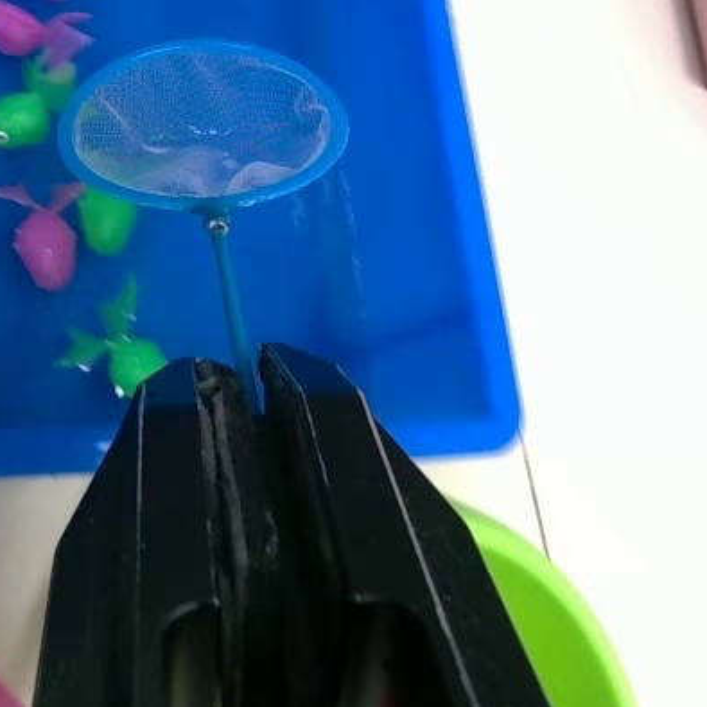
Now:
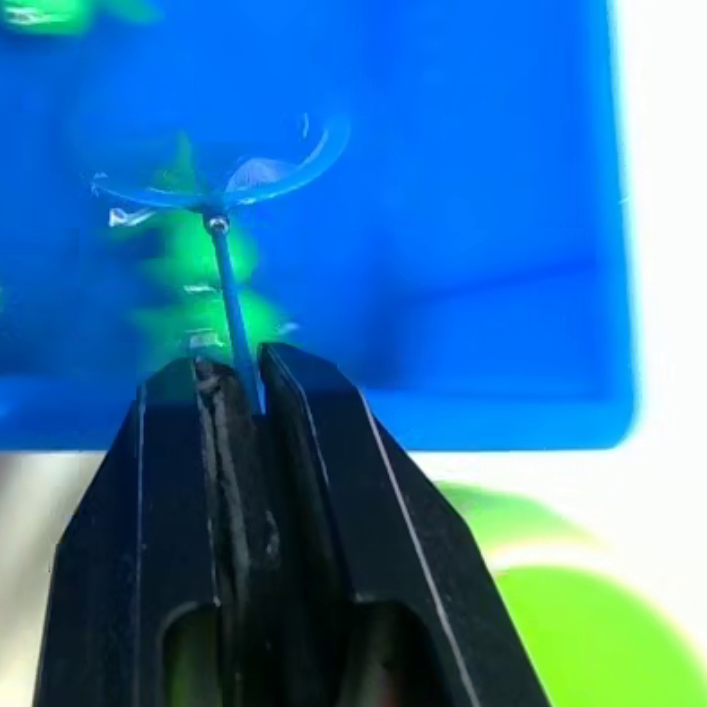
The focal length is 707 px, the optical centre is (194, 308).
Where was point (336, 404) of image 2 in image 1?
on the gripper
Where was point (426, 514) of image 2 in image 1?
on the gripper
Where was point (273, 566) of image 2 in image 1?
on the gripper
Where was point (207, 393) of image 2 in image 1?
on the gripper
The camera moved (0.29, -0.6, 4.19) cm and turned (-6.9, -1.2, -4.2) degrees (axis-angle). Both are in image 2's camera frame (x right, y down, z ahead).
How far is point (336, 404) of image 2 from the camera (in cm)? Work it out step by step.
Match in image 1: it moves with the camera, so can't triangulate
Estimated depth ≈ 7.3 cm
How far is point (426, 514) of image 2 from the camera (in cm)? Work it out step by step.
Match in image 1: it moves with the camera, so can't triangulate
Estimated depth ≈ 6.3 cm
